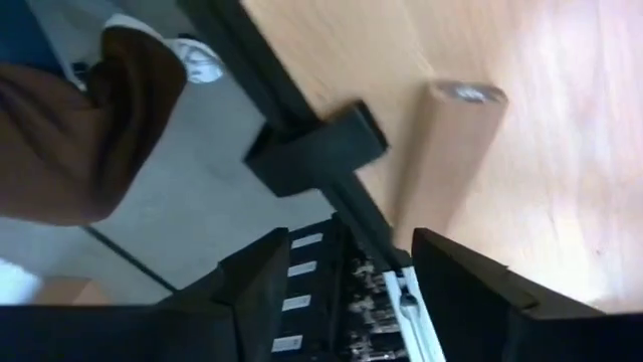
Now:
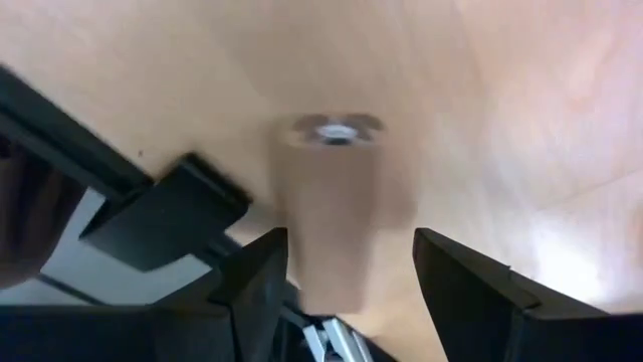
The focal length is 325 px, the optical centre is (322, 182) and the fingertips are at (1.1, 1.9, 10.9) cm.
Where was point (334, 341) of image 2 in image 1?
[410, 286]
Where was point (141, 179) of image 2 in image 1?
[308, 117]
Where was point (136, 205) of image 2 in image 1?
[300, 140]
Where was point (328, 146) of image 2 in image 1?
[466, 102]
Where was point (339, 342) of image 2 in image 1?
[415, 288]
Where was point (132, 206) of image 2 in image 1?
[296, 141]
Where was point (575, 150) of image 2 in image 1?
out of view
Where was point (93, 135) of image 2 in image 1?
[287, 74]
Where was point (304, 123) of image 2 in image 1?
[450, 83]
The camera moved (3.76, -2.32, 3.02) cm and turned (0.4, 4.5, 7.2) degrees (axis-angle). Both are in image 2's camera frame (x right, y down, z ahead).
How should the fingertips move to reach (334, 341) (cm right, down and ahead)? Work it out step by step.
Match in image 1: (410, 286)
Lens distortion: small
With the camera's turn undone = (410, 286) rotated by (-0.4, -4.5, -7.2) degrees = (396, 276)
Shift in y = 276 − 341 = -65 px
Pixels from centre = 276 − 182 = 94 px
Depth = (focal length × move down − pixels from centre × move ahead) ÷ shift = (325 × (-2.32) − 94 × 3.02) ÷ (-65) = (-754 − 283.88) ÷ (-65) = -1037.88 ÷ (-65) = 16.0 cm
Right of the camera = (x − centre x) × depth ÷ focal length = (334 − 322) × 16.0 ÷ 325 = 0.6 cm
Down from the camera = (y − centre y) × depth ÷ focal length = (341 − 182) × 16.0 ÷ 325 = 7.8 cm
From the fingertips = (right, down, depth) − fingertips = (0.6, 7.8, 16.0) − (1.1, 1.9, 10.9) = (-0.5, 5.9, 5.1) cm
Between the fingers? no
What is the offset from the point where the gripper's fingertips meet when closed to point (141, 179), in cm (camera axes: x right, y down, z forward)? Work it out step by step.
Match in image 1: (308, 117)
Lens distortion: small
With the camera's turn undone = (308, 117) rotated by (-0.4, -4.5, -7.2) degrees = (274, 123)
Shift in x = 274 − 141 = 133 px
Pixels from centre = 274 − 322 = -48 px
Depth = (focal length × move right − pixels from centre × move ahead) ÷ shift = (325 × 3.76 − (-48) × 3.02) ÷ 133 = (1222 − (-144.96)) ÷ 133 = 1366.96 ÷ 133 = 10.3 cm
Right of the camera = (x − centre x) × depth ÷ focal length = (141 − 322) × 10.3 ÷ 325 = -5.7 cm
Down from the camera = (y − centre y) × depth ÷ focal length = (179 − 182) × 10.3 ÷ 325 = -0.1 cm
From the fingertips = (right, down, depth) − fingertips = (-5.7, -0.1, 10.3) − (1.1, 1.9, 10.9) = (-6.8, -2.0, -0.6) cm
Between the fingers? no
